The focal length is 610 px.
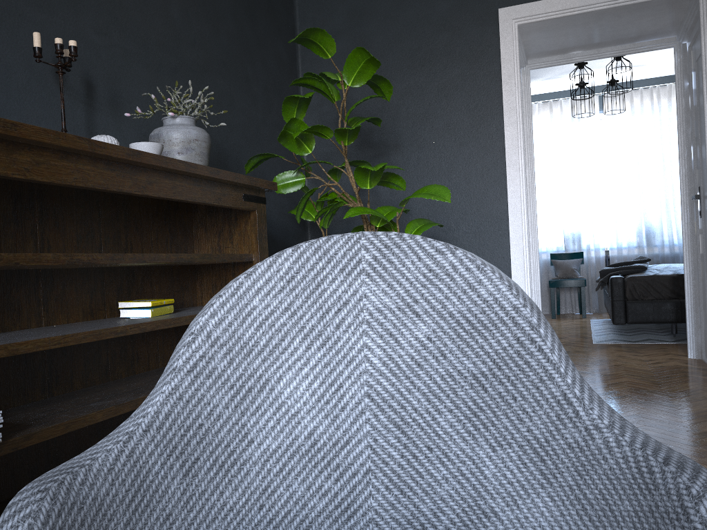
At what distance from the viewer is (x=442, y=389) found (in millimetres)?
771

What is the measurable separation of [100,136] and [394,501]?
5.90 feet

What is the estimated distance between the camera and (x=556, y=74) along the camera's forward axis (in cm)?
755

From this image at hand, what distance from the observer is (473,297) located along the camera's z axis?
0.76 meters

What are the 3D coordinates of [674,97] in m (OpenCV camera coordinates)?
(3.91, -2.16, 7.45)

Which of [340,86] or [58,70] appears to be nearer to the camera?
[58,70]

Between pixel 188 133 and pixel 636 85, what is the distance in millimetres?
7122

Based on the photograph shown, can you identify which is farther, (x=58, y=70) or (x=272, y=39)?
(x=272, y=39)

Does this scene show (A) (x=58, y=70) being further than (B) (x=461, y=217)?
No

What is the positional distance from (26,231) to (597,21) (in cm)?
351

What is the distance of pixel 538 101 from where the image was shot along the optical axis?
8.00 meters

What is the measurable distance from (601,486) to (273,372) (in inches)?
15.8

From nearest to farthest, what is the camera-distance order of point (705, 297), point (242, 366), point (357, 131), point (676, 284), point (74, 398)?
1. point (242, 366)
2. point (74, 398)
3. point (357, 131)
4. point (705, 297)
5. point (676, 284)

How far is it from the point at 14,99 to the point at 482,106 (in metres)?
2.64

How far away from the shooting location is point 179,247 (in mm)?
2812

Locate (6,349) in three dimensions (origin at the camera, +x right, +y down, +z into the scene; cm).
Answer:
(-88, 19, 156)

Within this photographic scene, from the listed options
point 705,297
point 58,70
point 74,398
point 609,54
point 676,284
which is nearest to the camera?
point 74,398

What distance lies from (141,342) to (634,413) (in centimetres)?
227

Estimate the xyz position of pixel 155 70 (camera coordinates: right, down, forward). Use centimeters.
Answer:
(-90, -93, 277)

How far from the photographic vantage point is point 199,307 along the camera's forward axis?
2.81m

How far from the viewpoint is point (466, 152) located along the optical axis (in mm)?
3837

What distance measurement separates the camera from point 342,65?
162 inches

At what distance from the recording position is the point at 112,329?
6.27ft
